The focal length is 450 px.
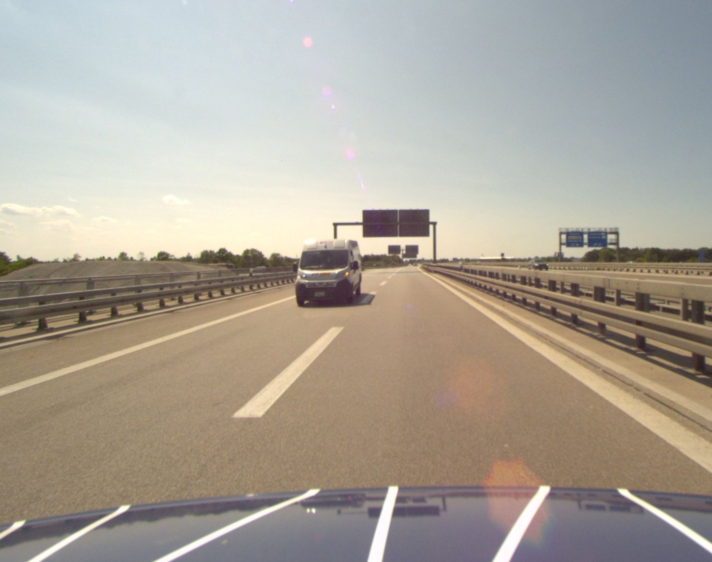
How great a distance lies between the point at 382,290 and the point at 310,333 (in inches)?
538

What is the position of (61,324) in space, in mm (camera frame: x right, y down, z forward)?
(-7939, 1157, 13013)

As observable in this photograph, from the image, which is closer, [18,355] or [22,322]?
[18,355]

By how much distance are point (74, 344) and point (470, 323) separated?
9.08 m

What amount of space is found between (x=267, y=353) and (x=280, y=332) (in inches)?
93.9

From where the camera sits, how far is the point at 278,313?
15054 mm

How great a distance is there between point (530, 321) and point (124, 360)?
28.3 ft

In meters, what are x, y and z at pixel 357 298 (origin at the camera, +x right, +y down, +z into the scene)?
(0.14, 0.74, 19.29)

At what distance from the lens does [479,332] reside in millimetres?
9754

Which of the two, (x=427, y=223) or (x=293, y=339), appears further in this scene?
(x=427, y=223)

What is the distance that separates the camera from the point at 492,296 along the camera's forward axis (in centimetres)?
1725

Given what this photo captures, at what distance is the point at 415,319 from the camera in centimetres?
1225

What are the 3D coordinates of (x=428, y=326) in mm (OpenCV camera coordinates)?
(1809, 1100, 10826)

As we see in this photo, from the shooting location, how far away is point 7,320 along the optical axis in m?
10.2

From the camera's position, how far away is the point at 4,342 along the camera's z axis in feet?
34.7

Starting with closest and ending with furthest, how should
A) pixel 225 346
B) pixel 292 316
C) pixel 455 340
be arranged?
pixel 455 340 < pixel 225 346 < pixel 292 316

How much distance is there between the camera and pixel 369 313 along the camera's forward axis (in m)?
13.9

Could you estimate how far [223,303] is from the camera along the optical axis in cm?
1948

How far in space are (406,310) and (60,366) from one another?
911 centimetres

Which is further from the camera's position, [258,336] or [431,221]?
[431,221]

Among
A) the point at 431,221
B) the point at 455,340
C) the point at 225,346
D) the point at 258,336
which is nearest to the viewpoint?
the point at 455,340

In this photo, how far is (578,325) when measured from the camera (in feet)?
29.0

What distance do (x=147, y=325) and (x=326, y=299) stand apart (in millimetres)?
5555
